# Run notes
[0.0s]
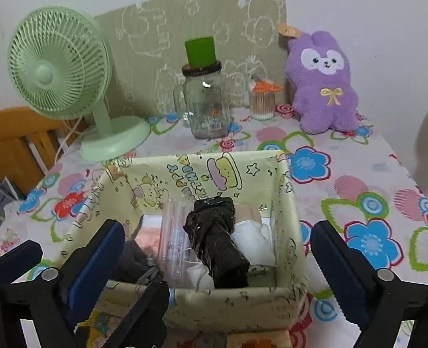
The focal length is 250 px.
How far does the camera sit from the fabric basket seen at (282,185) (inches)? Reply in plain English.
It's roughly 8.3 inches from the lens.
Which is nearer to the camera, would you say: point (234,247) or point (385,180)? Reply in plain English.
Should be point (234,247).
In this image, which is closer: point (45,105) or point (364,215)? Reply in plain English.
Should be point (364,215).
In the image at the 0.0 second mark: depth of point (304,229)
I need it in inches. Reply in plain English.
Its depth is about 10.8 inches.
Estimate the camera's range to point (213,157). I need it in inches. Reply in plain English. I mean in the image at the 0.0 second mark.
9.8 inches from the camera.
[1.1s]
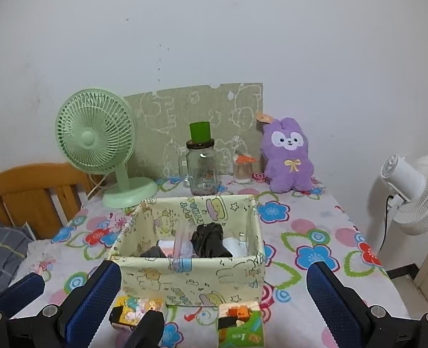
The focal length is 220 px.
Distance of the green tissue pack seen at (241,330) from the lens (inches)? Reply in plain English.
Its depth is about 8.2 inches.
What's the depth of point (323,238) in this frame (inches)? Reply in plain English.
Roughly 15.0 inches.
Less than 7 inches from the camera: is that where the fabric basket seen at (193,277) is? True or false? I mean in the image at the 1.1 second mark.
False.
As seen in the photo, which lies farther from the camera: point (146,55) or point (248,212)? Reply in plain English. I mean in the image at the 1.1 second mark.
The more distant is point (146,55).
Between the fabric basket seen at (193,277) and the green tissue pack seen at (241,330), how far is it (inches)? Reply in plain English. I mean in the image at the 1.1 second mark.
That's roughly 3.4 inches.
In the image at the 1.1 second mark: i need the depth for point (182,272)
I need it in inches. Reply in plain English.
I'd estimate 9.4 inches.
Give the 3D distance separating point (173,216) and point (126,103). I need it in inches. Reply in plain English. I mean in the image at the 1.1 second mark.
The distance is about 10.6 inches.
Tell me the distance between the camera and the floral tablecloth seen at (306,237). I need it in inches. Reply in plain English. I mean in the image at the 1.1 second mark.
Depth: 15.4 inches.
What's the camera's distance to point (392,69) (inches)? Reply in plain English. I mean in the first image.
I'd estimate 17.9 inches.
